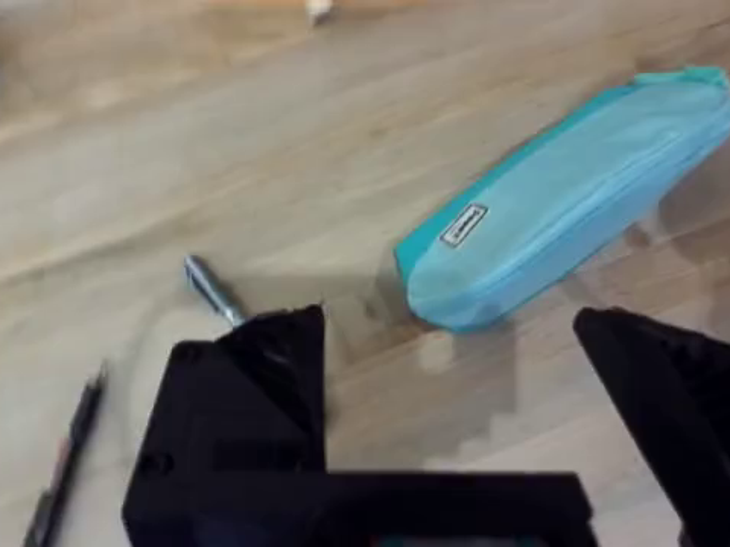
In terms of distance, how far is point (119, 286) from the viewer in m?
0.37

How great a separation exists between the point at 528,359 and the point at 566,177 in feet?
0.44

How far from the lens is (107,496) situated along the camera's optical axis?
0.35 metres

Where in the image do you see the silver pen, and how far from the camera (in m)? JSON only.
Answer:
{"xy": [213, 289], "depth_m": 0.368}

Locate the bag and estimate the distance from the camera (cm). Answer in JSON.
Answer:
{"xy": [566, 198], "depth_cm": 31.1}

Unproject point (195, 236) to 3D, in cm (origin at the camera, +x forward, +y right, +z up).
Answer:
(37.9, -11.8, 2.6)

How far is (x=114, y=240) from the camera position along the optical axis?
373 millimetres

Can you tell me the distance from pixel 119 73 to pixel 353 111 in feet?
0.56

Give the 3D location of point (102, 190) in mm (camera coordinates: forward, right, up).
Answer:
(375, -183, 58)

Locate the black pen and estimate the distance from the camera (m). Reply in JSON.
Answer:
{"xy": [64, 465], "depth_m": 0.346}

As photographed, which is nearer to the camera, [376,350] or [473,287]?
[473,287]

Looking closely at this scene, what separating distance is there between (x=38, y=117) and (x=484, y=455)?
38.9 centimetres

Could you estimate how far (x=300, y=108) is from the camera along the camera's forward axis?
397 millimetres

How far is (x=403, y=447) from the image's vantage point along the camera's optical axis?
14.92 inches

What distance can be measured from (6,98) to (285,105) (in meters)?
0.20

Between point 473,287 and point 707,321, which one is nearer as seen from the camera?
point 473,287

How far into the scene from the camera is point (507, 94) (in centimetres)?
41.5

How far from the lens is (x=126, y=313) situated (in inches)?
14.50

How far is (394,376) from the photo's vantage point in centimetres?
38.4

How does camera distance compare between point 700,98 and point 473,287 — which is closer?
point 473,287
